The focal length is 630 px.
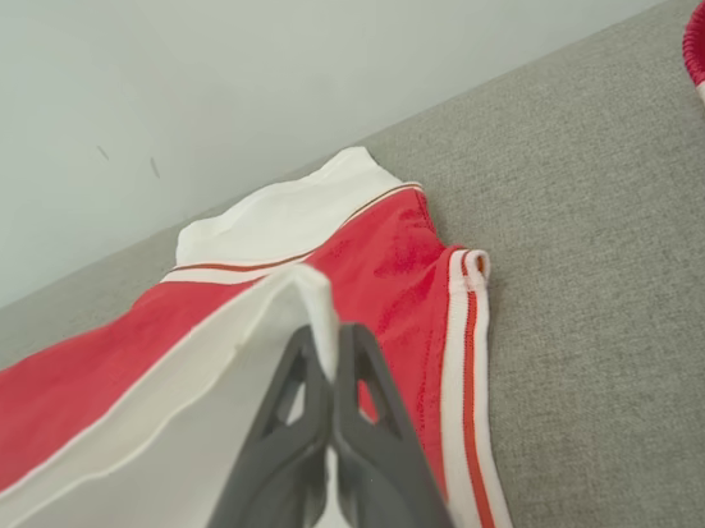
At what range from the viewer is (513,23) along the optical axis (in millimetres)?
451

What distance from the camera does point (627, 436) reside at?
0.500 ft

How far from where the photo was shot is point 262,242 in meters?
0.32

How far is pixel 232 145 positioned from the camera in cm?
53.6

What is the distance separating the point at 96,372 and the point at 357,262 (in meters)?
0.15

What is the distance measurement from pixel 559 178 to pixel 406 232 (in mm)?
63

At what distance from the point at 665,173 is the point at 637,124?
3.7 centimetres

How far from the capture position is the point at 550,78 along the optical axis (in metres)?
0.31

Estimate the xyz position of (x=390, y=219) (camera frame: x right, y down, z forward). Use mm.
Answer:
(15, -17, 248)

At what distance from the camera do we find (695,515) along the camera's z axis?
13.1 centimetres

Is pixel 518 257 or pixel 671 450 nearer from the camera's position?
pixel 671 450

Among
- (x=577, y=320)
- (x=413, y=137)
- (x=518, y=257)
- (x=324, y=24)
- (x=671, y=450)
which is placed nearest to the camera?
(x=671, y=450)

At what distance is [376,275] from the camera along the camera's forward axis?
0.23 m

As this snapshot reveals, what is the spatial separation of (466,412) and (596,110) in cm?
15.2

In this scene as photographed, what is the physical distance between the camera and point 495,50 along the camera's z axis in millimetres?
462

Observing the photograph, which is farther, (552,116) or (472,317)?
(552,116)

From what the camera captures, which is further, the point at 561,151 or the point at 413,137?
the point at 413,137

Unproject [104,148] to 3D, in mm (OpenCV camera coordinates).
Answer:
(-214, -98, 555)

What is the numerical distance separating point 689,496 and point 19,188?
1.996ft

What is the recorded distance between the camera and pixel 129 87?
519 millimetres

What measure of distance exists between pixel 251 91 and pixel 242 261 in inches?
9.30

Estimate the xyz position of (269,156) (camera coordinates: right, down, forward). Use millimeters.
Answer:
(-70, -88, 536)

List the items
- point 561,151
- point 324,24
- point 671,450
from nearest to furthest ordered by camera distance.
point 671,450
point 561,151
point 324,24
